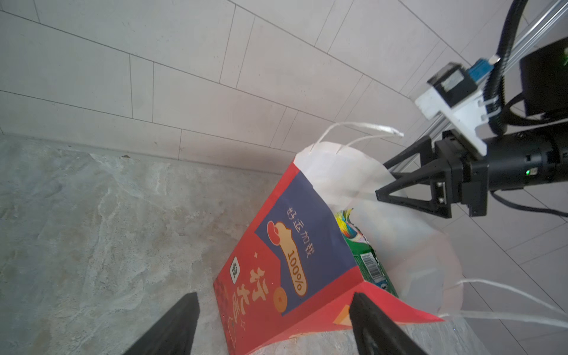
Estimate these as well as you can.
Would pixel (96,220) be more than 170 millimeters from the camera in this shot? Yes.
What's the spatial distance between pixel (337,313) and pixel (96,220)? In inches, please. About 15.7 inches.
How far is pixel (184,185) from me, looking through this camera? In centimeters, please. About 46.2 centimeters.
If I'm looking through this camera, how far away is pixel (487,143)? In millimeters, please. About 235 millimeters.
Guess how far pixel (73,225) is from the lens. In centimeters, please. About 31.7 centimeters.
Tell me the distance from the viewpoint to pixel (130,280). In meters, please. About 0.302 meters.
